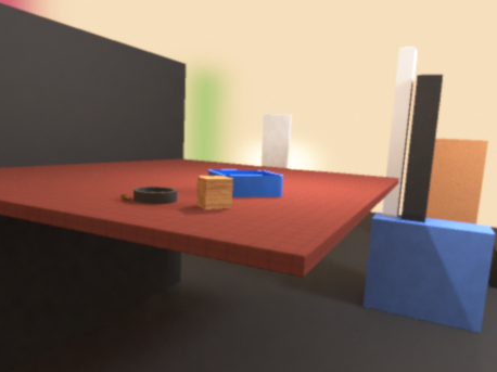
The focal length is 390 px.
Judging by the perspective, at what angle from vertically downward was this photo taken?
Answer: Approx. 83 degrees.
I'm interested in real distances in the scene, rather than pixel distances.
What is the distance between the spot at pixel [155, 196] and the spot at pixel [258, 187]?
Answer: Approx. 28 centimetres.
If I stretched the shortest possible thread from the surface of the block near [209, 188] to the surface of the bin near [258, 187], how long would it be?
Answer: Approx. 10 centimetres.
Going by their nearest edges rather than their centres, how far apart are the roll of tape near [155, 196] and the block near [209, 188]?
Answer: Approx. 5 centimetres.
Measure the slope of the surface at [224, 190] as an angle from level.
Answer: Approx. 90 degrees.
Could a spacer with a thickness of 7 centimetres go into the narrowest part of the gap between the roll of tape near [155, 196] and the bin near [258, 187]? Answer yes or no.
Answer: Yes.
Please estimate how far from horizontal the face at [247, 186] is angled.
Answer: Approx. 90 degrees.
